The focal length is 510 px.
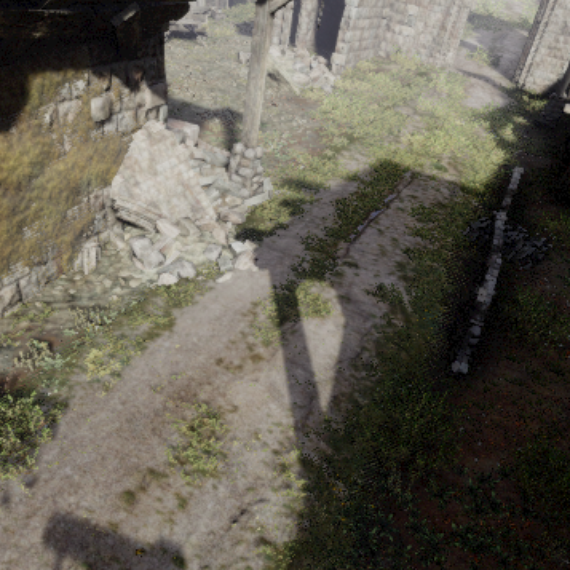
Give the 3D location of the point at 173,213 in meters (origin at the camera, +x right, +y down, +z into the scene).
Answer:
(-2.24, -1.41, 10.70)

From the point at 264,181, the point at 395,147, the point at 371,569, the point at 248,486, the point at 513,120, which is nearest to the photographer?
the point at 371,569

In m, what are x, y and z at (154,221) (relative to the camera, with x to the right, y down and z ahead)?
(-2.55, -1.21, 10.39)

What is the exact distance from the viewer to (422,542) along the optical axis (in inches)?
233

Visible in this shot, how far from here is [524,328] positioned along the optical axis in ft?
30.8

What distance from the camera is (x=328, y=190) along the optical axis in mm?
13288

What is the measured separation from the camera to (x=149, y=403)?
7.10 metres

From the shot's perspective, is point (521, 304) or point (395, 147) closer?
point (521, 304)

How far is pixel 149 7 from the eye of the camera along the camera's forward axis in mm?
8566

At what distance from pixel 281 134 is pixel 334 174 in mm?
2924

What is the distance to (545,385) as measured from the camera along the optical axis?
8470 millimetres

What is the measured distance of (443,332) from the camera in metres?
9.33

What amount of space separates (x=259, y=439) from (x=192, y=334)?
2.25 m

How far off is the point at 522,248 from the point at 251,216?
21.3 ft

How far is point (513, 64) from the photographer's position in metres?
27.1

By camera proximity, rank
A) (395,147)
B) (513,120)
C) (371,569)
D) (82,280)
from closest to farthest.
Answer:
(371,569), (82,280), (395,147), (513,120)

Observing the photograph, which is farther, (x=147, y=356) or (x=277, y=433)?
(x=147, y=356)

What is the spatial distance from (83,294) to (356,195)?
286 inches

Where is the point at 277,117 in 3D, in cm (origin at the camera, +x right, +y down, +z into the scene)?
(-21, -546, 1751)

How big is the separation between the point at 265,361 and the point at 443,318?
12.4ft

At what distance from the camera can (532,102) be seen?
21791 millimetres

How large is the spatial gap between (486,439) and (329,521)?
2940 millimetres

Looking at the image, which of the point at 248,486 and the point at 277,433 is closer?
the point at 248,486
